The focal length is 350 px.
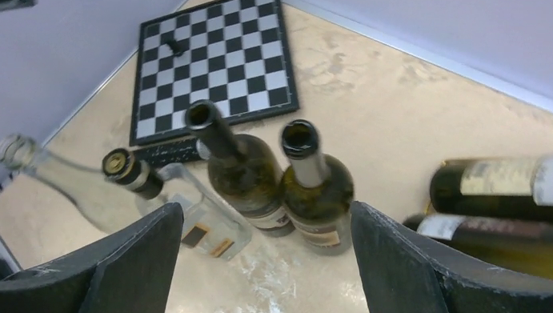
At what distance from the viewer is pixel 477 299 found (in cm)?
6.4

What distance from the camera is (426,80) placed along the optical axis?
575 mm

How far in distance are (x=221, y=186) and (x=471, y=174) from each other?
0.940 feet

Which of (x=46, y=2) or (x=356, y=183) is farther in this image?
(x=46, y=2)

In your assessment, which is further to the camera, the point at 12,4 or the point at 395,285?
the point at 12,4

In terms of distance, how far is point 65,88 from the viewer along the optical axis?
0.716m

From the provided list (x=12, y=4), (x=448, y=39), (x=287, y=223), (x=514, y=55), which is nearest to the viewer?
(x=12, y=4)

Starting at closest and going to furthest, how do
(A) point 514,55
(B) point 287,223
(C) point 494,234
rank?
(C) point 494,234 < (B) point 287,223 < (A) point 514,55

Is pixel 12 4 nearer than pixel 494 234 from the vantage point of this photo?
Yes

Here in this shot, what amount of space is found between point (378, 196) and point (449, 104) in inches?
7.42

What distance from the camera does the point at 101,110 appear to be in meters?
0.709

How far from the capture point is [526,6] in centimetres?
45.1

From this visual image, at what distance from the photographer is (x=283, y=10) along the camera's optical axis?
0.712 m

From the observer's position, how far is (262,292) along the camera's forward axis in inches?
19.17

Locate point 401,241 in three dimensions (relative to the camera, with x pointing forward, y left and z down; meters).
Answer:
(0.099, -0.036, 0.024)

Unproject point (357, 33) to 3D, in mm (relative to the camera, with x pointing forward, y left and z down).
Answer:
(648, -148, -226)

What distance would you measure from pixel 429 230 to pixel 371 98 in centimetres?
25.8

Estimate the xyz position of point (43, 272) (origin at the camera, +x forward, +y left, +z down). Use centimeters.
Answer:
(7.0, 4.8, 2.4)

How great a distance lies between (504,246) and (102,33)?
0.775 m

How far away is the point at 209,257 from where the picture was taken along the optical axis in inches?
20.69

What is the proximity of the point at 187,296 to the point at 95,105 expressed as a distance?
1.491 feet

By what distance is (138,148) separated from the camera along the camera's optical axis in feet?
2.083

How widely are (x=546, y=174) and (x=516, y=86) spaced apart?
0.267m
